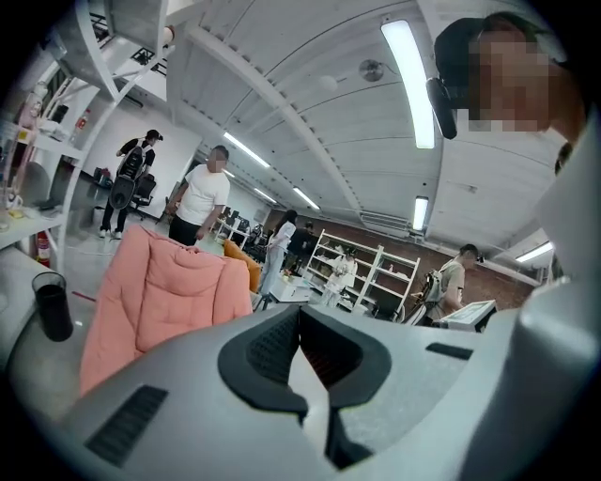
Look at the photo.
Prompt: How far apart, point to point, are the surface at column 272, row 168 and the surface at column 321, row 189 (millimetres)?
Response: About 1566mm.

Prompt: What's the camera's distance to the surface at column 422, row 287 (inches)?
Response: The camera is 108.8in from the surface at column 422, row 287.

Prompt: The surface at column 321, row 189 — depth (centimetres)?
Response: Depth: 398.9cm.

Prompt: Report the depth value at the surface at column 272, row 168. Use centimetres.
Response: I'd estimate 391.1cm.

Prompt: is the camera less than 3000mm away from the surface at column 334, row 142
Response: yes

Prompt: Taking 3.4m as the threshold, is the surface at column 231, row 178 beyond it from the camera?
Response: yes

